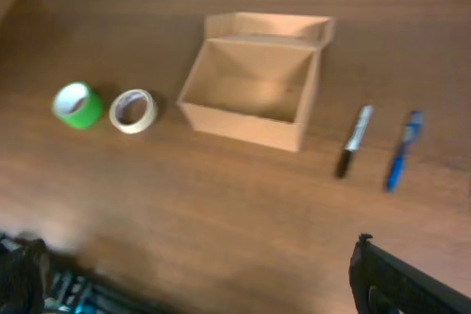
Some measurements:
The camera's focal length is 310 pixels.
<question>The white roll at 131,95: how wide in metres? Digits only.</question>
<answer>0.098</answer>
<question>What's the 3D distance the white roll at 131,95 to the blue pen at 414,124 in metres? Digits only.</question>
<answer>0.518</answer>
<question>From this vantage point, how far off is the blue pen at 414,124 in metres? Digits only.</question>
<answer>0.475</answer>
